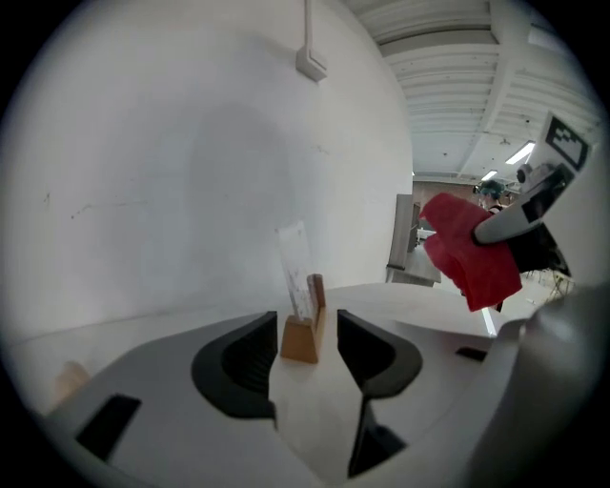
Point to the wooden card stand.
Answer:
(300,335)

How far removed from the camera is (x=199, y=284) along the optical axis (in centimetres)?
21.0

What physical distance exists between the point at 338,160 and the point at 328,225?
0.210 meters

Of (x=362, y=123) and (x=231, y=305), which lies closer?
(x=231, y=305)

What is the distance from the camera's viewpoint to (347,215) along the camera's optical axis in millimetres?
496

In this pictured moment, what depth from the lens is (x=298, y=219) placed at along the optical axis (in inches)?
13.57

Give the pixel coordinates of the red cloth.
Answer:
(473,252)

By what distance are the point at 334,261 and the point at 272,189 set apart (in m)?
0.320

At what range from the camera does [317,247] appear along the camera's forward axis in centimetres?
41.4

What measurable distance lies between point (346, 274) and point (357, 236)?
0.163 meters

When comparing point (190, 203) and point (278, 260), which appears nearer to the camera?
point (190, 203)

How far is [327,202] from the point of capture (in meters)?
0.407

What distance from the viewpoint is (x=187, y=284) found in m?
0.195

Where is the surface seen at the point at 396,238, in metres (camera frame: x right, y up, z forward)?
(0.694, 0.051, 0.991)

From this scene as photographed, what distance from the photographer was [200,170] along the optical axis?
180mm

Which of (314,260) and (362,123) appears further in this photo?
(362,123)

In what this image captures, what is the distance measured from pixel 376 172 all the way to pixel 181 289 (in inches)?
32.17

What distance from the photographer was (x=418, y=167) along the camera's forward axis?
3431mm

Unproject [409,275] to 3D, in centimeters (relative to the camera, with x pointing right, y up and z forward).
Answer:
(80.3, -23.8, 96.6)
